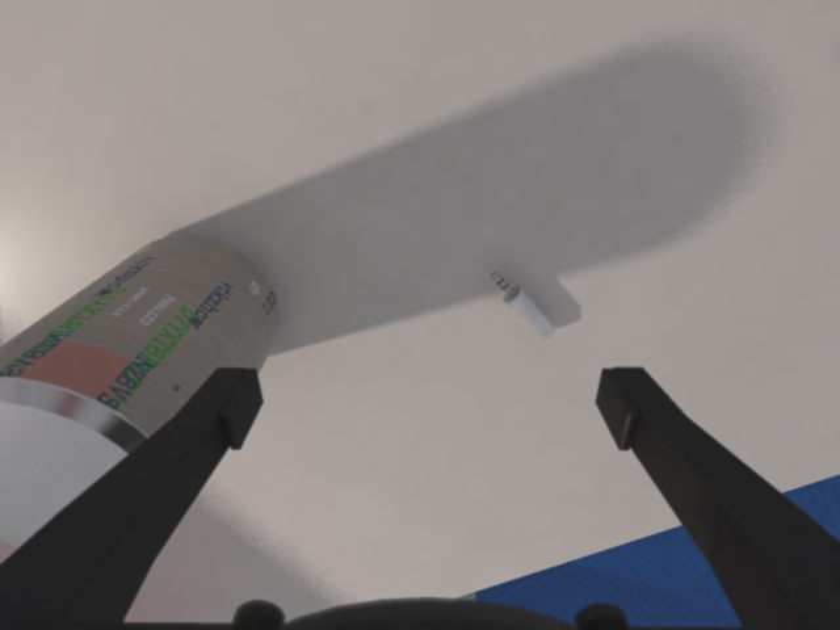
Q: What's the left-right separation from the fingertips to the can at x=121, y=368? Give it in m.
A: Close to 0.09 meters left.
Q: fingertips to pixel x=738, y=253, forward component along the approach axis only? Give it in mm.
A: Pixel x=738, y=253 is 106 millimeters ahead.
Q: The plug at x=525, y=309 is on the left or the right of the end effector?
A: Right!
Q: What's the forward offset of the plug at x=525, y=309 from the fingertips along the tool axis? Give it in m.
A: About 0.10 meters.
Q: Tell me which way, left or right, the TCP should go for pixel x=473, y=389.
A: My answer: right.
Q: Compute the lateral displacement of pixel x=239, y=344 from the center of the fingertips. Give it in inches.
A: Around 3 inches left.
